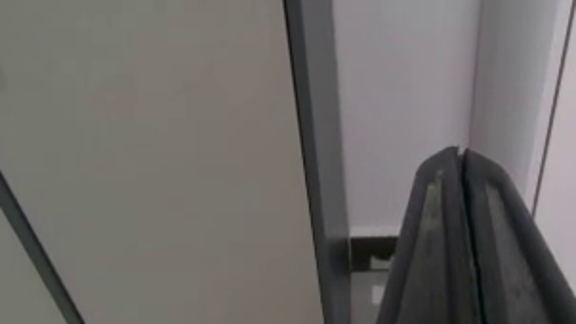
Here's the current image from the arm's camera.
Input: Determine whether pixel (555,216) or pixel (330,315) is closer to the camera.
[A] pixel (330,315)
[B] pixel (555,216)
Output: B
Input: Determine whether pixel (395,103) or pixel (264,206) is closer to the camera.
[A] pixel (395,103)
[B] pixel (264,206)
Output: B
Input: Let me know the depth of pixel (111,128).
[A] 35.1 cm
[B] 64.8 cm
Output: A
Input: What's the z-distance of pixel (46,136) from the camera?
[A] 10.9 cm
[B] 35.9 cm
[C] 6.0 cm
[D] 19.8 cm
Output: B
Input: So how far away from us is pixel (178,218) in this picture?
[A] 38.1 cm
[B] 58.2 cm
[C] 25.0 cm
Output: A
